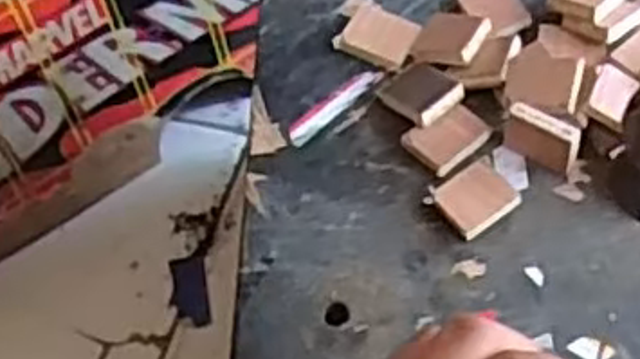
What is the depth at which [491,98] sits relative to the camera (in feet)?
1.283

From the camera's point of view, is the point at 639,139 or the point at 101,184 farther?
the point at 101,184

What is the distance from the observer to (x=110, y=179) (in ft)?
2.069

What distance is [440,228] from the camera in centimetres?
37.0

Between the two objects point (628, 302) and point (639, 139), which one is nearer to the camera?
point (639, 139)

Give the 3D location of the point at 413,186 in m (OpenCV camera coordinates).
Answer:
(0.031, 0.002, 0.379)

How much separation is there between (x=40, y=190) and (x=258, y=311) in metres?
0.274

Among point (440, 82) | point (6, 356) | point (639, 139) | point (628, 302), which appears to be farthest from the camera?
point (6, 356)

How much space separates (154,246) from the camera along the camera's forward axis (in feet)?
2.040

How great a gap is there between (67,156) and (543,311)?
0.320 metres

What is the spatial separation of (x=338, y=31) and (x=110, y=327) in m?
0.252

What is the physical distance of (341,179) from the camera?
0.385 m

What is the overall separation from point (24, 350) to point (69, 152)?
0.340 ft

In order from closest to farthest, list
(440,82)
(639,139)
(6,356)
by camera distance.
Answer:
(639,139) → (440,82) → (6,356)

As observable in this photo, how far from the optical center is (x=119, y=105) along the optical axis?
1.970ft

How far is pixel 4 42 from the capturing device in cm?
52.4

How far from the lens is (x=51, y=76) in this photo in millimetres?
556

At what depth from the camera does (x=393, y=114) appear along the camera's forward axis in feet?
1.295

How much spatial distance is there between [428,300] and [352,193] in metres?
0.047

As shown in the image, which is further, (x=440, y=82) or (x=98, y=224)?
(x=98, y=224)

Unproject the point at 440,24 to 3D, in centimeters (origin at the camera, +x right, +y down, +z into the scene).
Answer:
(4.4, -5.6, 41.0)

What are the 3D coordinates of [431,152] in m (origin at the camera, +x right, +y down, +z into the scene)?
(0.037, -0.009, 0.380)

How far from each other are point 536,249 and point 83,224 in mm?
330
